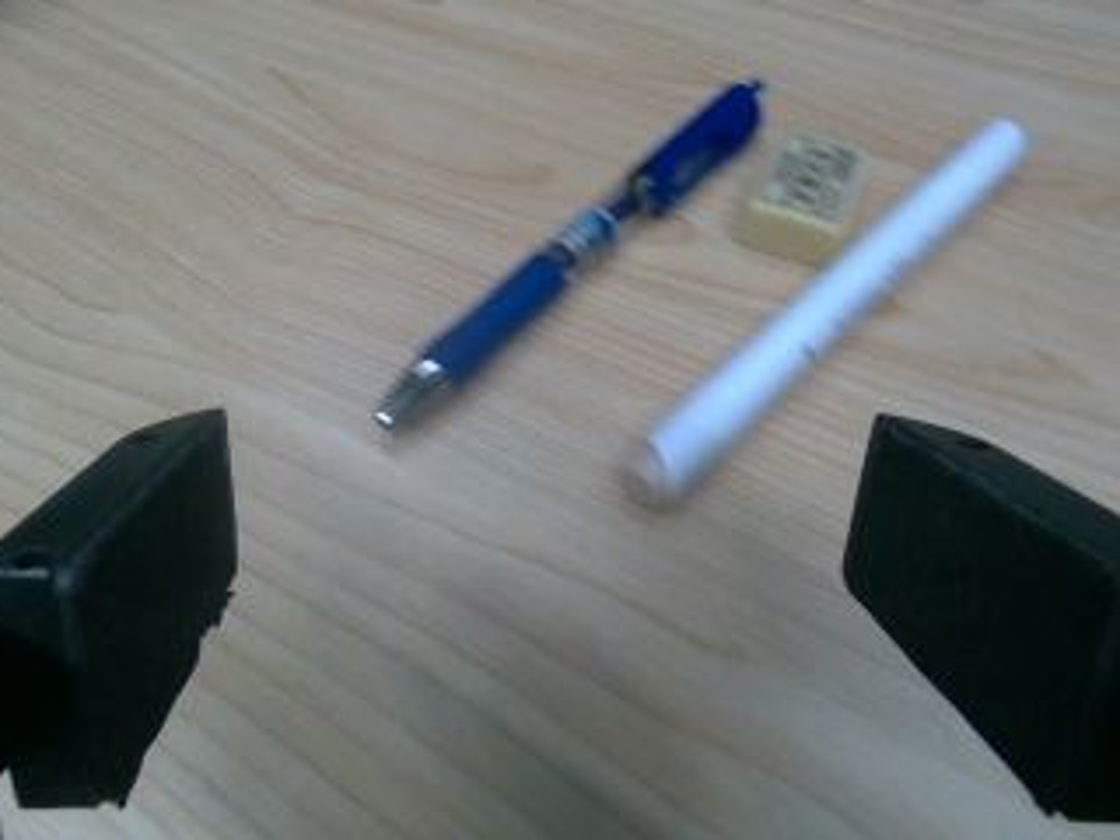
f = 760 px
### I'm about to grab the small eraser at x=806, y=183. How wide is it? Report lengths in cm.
2.4 cm

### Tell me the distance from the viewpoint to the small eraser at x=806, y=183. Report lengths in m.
0.180 m

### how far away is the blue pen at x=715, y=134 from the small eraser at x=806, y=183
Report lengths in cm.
2.9 cm

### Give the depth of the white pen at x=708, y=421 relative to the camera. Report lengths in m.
0.147 m

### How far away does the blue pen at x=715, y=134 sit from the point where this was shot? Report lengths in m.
0.197 m

